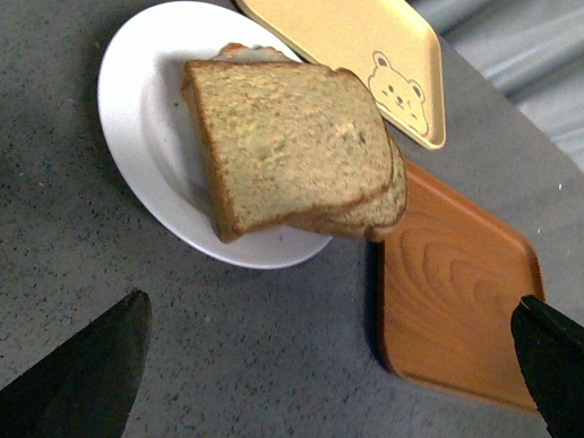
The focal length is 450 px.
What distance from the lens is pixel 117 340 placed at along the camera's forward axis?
0.275 feet

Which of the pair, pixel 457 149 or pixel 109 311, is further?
pixel 457 149

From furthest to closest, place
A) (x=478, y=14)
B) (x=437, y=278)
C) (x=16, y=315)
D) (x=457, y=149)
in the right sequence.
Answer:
(x=478, y=14)
(x=457, y=149)
(x=437, y=278)
(x=16, y=315)

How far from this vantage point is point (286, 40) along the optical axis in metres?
0.42

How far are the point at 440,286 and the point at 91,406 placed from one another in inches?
15.91

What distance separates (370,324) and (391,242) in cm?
8.5

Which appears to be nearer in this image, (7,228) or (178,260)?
(7,228)

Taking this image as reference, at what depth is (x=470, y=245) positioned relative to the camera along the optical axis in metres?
0.50

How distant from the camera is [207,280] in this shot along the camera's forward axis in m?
0.29

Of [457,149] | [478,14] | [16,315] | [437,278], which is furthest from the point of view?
[478,14]

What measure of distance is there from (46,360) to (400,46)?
0.58 metres

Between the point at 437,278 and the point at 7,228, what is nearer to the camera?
the point at 7,228

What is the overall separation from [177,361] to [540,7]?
63.4 cm

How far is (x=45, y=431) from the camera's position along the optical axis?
0.213 ft

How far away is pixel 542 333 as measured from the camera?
3.57 inches

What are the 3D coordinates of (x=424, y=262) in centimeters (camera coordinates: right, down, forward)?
(12.8, 4.1, 43.6)

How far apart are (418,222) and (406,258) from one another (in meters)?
0.05

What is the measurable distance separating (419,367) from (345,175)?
18.3cm

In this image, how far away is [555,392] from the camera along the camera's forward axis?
0.09 meters

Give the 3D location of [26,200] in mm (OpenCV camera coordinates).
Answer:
(-139, -10, 234)

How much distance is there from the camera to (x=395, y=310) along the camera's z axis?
385mm

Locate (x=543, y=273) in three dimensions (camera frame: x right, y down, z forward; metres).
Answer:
(0.331, 0.071, 0.593)

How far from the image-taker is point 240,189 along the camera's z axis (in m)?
0.27
